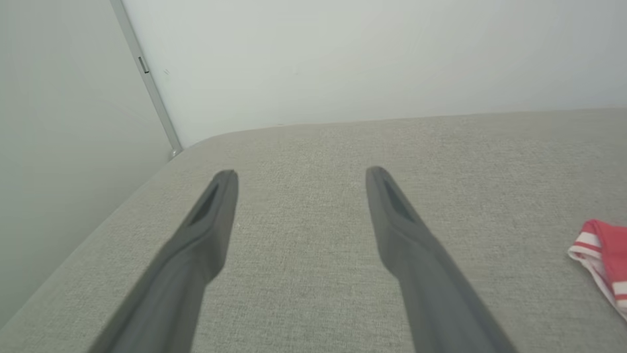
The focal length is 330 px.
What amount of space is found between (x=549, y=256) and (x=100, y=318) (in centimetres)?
34.6

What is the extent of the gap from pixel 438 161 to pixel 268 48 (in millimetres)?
439

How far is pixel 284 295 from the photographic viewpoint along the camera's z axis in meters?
0.246

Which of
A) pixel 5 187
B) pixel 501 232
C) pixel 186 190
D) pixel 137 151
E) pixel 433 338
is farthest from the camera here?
pixel 137 151

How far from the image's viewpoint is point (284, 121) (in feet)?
2.384

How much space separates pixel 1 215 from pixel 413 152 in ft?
1.881

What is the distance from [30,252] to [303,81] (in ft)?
1.793

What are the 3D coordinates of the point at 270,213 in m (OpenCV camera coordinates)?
(-0.042, 0.037, 0.327)

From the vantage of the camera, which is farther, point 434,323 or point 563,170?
point 563,170

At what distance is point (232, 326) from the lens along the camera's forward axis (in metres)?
0.235

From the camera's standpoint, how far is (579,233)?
9.49 inches

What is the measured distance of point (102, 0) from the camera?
1.941 feet

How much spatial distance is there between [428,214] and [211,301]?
0.193m

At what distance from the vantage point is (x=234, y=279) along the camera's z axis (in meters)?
0.266

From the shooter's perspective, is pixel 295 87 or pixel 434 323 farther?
pixel 295 87

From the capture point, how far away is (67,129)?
1.787ft

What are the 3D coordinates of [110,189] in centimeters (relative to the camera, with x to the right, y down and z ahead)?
(-39.6, 2.4, 63.5)

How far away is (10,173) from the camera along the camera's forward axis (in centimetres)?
46.2

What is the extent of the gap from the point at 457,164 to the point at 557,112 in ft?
0.683

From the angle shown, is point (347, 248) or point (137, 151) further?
point (137, 151)

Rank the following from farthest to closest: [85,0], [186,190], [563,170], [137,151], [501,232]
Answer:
1. [137,151]
2. [85,0]
3. [186,190]
4. [563,170]
5. [501,232]

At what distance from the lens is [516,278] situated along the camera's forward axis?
22.3 cm

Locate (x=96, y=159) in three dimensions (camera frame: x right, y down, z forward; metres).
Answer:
(-0.405, -0.031, 0.601)
